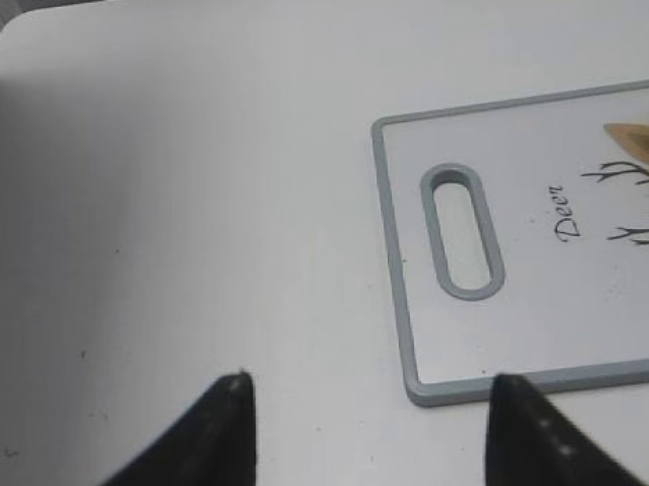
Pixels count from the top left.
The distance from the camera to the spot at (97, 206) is 19.0 in.
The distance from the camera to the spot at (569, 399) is 13.8 in.
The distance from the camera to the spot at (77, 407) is 15.1 in.
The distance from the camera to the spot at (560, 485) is 3.2 in.
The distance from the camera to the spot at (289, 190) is 18.4 in.
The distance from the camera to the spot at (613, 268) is 15.3 in.
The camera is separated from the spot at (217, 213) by 18.3 in.
